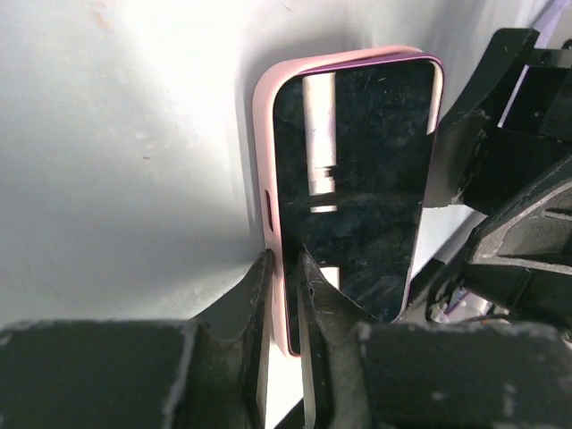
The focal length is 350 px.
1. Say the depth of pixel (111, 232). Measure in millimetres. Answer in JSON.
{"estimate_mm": 101}
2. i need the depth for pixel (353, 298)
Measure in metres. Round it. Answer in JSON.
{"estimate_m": 0.18}
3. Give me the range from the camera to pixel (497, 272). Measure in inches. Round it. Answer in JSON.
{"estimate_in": 17}
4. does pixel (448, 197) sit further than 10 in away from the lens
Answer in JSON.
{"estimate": false}
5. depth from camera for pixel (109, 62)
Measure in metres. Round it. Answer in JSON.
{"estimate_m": 0.08}
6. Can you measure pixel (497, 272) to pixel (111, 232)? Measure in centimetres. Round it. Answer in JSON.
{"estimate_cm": 44}
